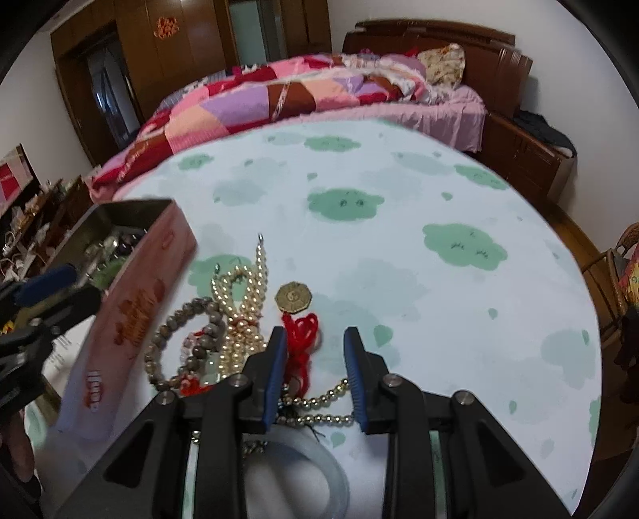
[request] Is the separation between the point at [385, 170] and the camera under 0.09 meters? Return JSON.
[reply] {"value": false}
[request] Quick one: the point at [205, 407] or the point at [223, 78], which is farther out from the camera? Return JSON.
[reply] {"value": "point at [223, 78]"}
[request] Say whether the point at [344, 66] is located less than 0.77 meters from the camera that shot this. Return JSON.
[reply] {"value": false}
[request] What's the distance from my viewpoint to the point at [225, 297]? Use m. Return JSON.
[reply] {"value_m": 0.157}
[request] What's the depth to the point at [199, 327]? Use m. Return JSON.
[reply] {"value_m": 0.149}
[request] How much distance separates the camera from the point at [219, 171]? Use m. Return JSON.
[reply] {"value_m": 0.266}
